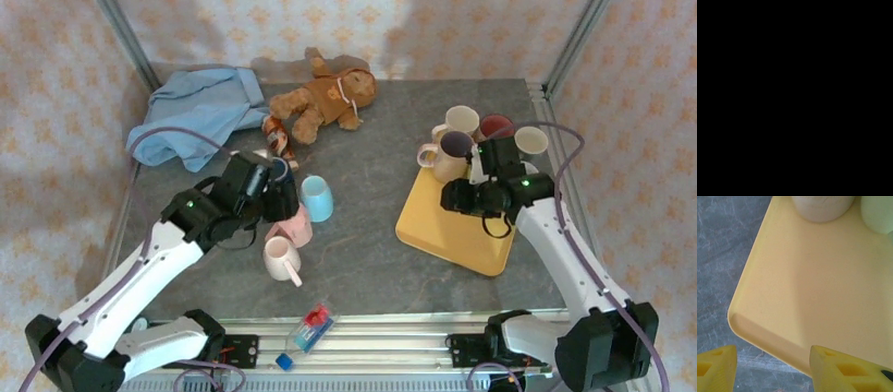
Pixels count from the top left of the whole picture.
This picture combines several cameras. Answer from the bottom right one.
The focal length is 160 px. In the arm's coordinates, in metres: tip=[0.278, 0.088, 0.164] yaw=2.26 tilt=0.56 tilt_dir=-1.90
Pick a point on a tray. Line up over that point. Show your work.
Tray: pixel (804, 298)
Going straight down, the gripper lands at: (805, 318)
Gap right in the image ≈ -0.001 m
Gap up in the image ≈ 0.029 m
Image right, in the arm's axes = (cos(yaw), sin(yaw)) = (cos(2.26), sin(2.26)) = (-0.636, 0.772)
Image up, in the arm's axes = (-sin(yaw), cos(yaw)) = (-0.772, -0.636)
Move = gap right · image right + gap up · image up = -0.001 · (-0.636, 0.772) + 0.029 · (-0.772, -0.636) = (-0.022, -0.019) m
Target = tip + move = (0.278, 0.088) + (-0.022, -0.019) = (0.256, 0.069) m
Length of the move = √((-0.022)² + (-0.019)²) = 0.029 m
Lined up before the move (within 0.02 m)? 0.029 ≥ 0.02, so no
